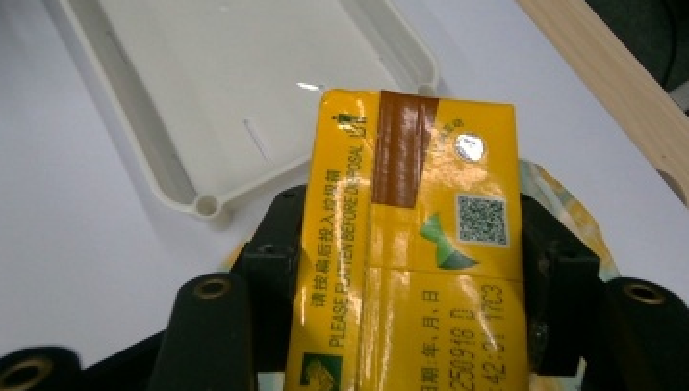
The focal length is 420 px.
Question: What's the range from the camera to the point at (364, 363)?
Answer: 0.070 meters

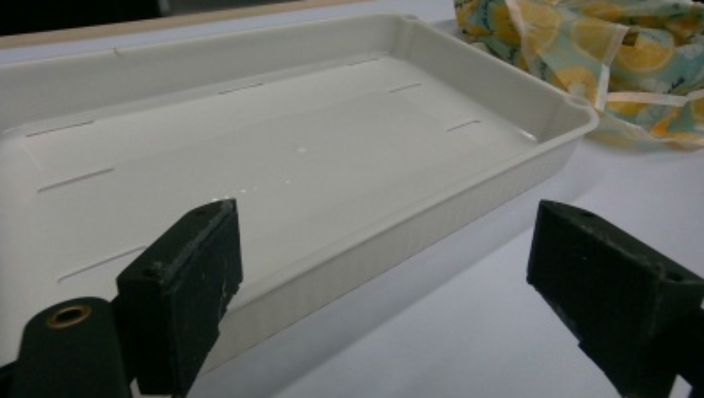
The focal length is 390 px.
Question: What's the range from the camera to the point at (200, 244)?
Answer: 0.076 meters

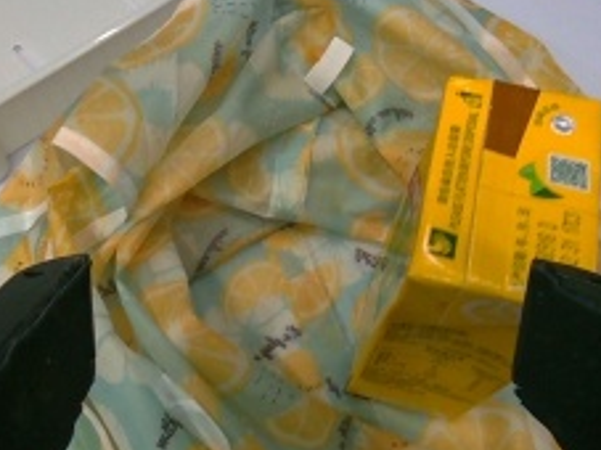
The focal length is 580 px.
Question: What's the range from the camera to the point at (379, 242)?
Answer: 0.248 meters

